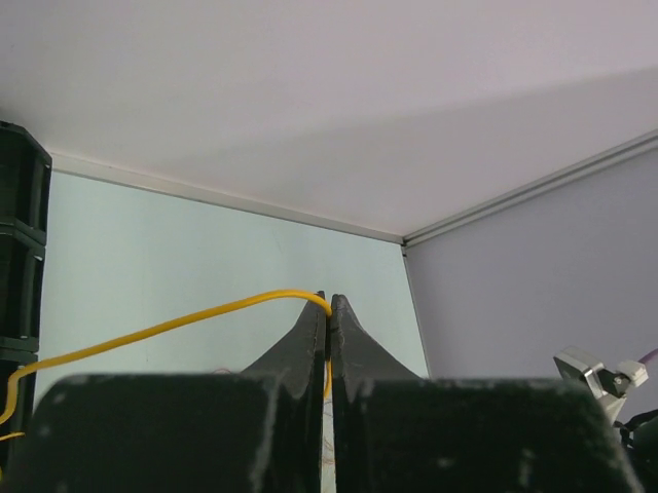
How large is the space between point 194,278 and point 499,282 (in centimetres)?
71.4

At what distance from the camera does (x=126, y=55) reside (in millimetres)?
413

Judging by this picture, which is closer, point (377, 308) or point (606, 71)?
point (606, 71)

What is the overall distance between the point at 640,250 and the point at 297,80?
0.751 m

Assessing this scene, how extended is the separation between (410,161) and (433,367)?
556mm

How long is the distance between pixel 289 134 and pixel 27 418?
0.459 metres

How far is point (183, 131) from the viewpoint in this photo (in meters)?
0.544

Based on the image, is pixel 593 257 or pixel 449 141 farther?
pixel 593 257

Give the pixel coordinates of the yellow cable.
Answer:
(183, 320)

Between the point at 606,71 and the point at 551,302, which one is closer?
the point at 606,71

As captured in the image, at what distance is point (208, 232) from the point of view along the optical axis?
0.661 meters

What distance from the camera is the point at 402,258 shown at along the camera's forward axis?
1.066 m

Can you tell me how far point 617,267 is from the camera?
81.4 centimetres

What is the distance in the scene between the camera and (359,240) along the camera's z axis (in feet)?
3.127

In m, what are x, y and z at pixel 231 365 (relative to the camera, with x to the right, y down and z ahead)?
(-0.154, 0.177, 0.613)

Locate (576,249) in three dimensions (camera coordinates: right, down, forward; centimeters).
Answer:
(53.1, -0.1, 86.8)

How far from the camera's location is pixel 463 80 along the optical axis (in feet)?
1.774

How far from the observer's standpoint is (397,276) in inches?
40.08
